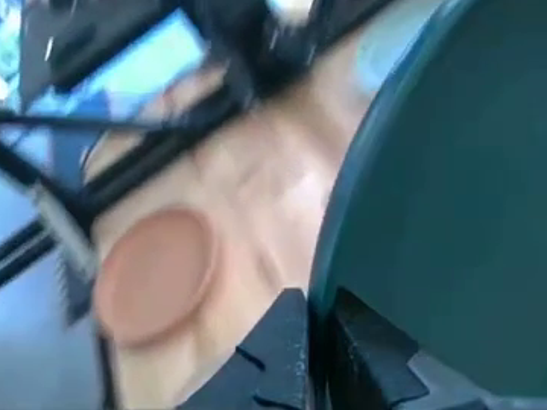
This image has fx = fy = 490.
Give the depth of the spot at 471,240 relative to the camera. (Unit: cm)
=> 14.2 cm
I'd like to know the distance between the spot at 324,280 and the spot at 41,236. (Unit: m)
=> 0.799 m
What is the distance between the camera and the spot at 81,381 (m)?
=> 0.601 m
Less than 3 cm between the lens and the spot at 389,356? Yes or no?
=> no
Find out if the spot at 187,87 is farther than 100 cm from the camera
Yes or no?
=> no
